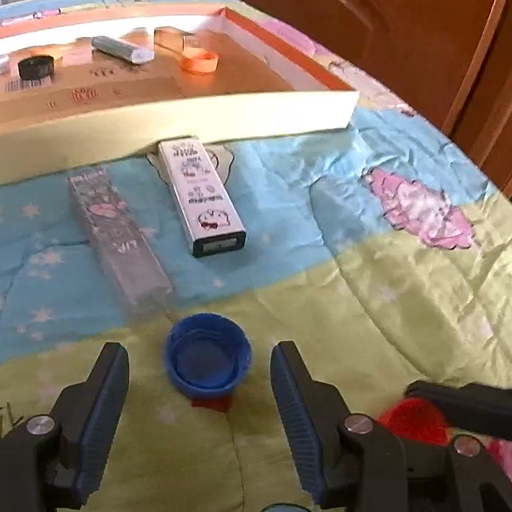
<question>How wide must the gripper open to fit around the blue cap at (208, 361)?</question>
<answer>31 mm</answer>
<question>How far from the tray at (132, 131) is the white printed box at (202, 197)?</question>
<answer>58 mm</answer>
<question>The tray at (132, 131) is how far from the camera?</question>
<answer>199 mm</answer>
